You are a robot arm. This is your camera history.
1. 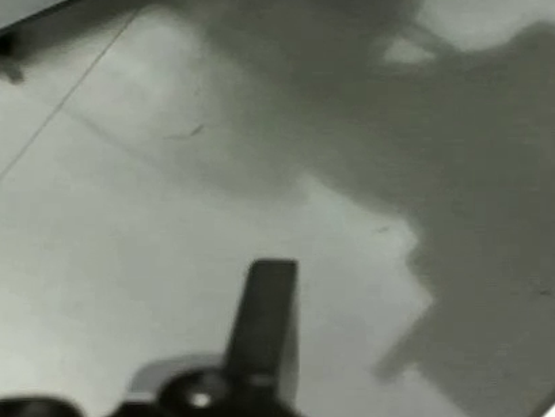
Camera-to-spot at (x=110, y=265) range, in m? Roughly 1.093 m
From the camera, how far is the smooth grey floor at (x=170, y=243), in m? Roughly 1.076 m
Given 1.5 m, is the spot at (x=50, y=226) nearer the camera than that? Yes
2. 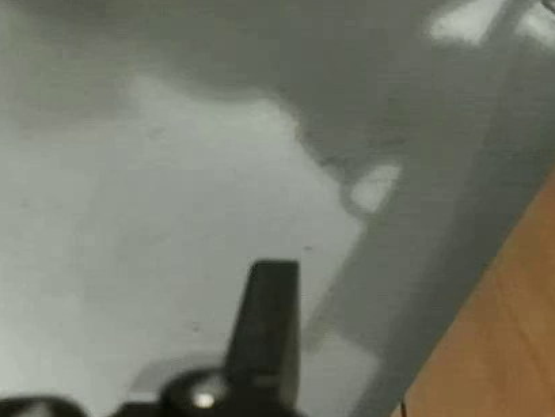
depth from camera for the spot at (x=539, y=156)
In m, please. Roughly 0.981 m
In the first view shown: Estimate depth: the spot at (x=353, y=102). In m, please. Roughly 1.016 m
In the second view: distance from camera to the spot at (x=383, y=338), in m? Roughly 1.040 m
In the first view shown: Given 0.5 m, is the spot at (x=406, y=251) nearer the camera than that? No
